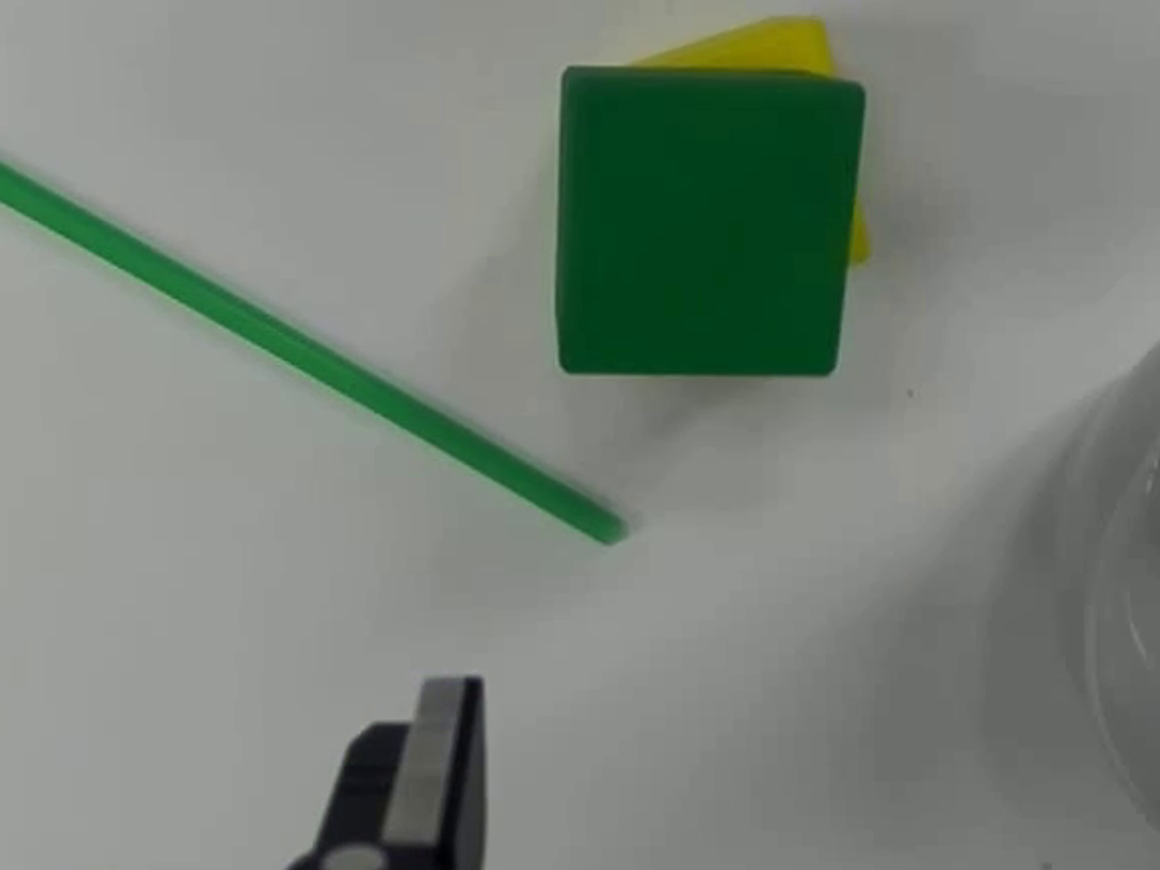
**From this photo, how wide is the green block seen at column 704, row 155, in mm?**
52 millimetres.

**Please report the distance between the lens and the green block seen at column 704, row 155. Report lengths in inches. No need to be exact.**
10 inches.

